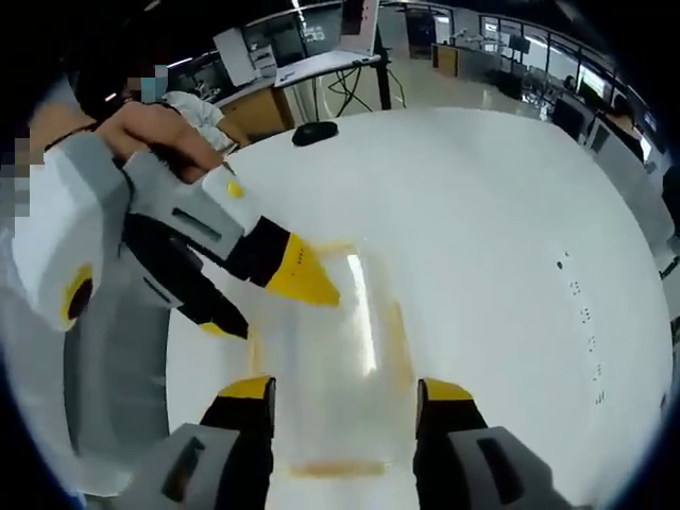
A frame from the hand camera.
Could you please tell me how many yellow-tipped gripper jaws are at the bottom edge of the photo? There are two yellow-tipped gripper jaws at the bottom edge.
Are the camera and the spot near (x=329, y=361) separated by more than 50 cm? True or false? False
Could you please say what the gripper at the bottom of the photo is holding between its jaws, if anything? The gripper at the bottom isn't holding anything between its jaws.
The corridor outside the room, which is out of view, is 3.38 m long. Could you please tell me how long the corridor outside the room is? The corridor outside the room is 3.38 m long.
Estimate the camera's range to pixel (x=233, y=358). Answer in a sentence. The camera's distance to pixel (x=233, y=358) comes out to 23 cm.
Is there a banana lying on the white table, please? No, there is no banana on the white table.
